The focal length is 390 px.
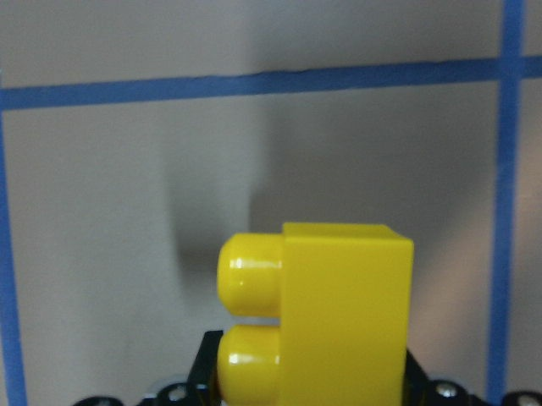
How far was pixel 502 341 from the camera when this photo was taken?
0.200 m

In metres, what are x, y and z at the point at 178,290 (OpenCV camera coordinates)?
(-0.049, 0.045, 0.198)

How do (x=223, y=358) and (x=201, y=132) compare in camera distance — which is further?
(x=201, y=132)

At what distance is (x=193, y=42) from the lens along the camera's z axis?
18.6 centimetres

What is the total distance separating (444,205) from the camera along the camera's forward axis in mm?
193

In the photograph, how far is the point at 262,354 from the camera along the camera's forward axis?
124 millimetres

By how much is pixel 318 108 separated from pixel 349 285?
0.099 metres

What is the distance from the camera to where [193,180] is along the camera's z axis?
7.58 inches

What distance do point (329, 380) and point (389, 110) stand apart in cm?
12.7

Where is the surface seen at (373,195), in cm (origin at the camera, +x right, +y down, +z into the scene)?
(4.8, -0.3, 19.3)

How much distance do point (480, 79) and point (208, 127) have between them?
13.3 cm

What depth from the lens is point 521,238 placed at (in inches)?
7.69

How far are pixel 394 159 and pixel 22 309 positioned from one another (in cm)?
20.2

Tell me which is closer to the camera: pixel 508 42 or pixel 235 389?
pixel 235 389

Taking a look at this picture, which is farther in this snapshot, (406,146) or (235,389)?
(406,146)

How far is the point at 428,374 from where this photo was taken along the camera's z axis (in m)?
0.204

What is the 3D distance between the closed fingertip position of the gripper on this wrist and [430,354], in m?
0.083

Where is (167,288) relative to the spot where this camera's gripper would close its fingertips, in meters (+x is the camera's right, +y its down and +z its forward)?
(-0.066, -0.015, 0.038)

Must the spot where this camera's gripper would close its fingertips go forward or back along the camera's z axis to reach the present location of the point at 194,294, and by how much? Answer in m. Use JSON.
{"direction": "forward", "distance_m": 0.038}

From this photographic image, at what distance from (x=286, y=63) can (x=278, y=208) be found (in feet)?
0.228

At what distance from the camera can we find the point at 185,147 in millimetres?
191

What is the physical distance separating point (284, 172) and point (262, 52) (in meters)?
0.058

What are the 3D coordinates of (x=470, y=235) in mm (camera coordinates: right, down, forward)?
(98, 17, 195)

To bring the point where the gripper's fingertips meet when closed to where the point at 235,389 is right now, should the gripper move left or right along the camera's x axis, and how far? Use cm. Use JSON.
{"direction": "left", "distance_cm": 2.4}

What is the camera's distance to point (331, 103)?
188 mm
